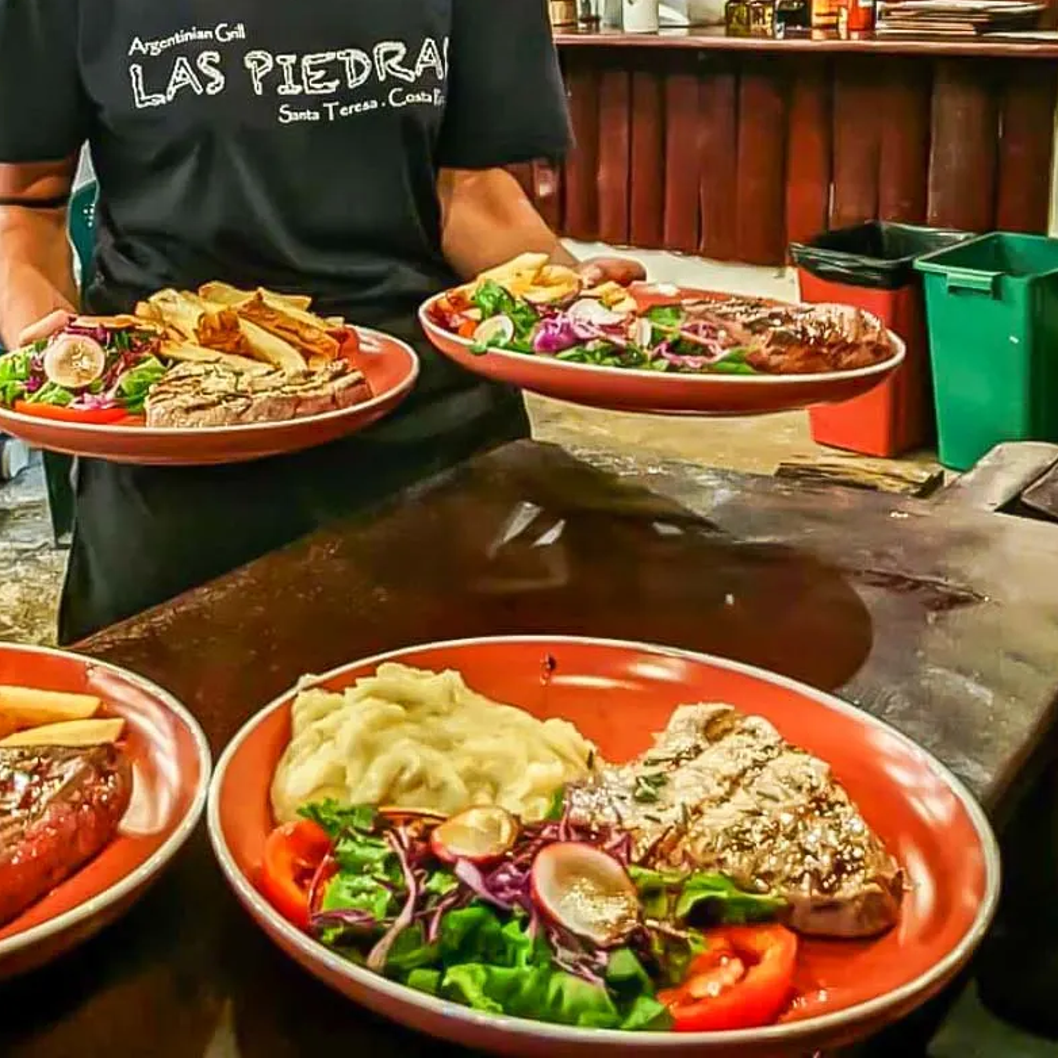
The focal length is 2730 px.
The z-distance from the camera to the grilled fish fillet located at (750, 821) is 1.0 metres.
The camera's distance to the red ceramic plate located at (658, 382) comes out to 1.5 metres.
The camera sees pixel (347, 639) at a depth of 1.3 metres.
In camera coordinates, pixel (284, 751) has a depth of 1.1 metres.
